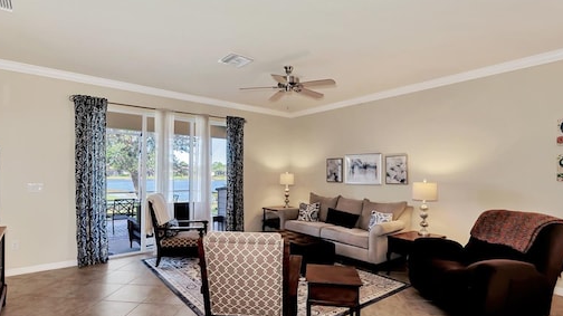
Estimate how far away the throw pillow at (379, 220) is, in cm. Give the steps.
Opposite edges: (369, 219), (392, 219)
True span ~ 36.7 cm
Apparent span = 392 - 369 = 23 px
Focal length ~ 300 px
Distance from the camera = focal length * true span / apparent span = 300 * 36.7 / 23 = 478.7 cm
